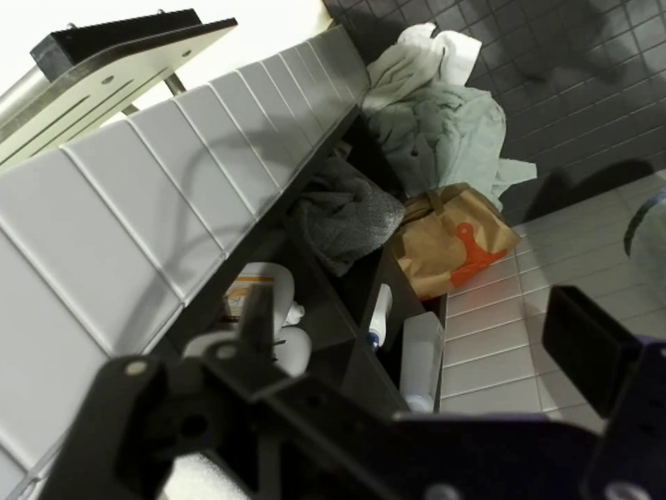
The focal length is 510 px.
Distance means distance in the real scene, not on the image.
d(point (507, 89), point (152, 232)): 36.9 in
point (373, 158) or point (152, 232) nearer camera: point (152, 232)
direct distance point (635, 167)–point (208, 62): 37.8 in
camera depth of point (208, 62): 44.4 in
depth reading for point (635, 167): 44.0 in
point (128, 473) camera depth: 3.2 in
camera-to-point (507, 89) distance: 43.0 in
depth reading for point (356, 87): 39.1 in
